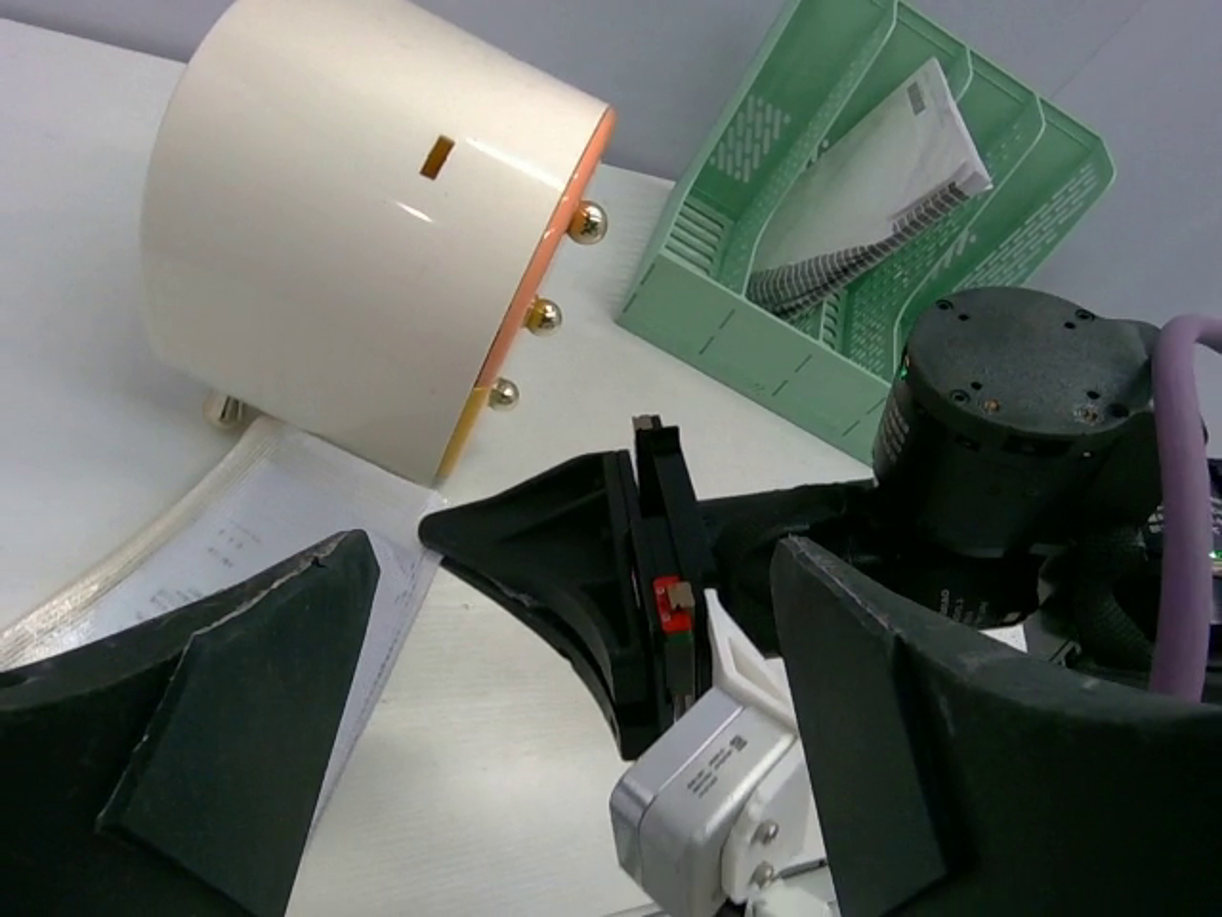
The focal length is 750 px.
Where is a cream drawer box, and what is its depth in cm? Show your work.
Location: (363, 249)
Opposite edges: (160, 123), (531, 301)
Span in pixels = sqrt((531 - 160)^2 + (301 - 123)^2) = 411 px
Real span ≈ 17.0 cm
Depth = focal length * real span / span in pixels = 750 * 17.0 / 411 = 31.0 cm
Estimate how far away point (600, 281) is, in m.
0.713
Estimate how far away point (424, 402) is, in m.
0.358
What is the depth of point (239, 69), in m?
0.313
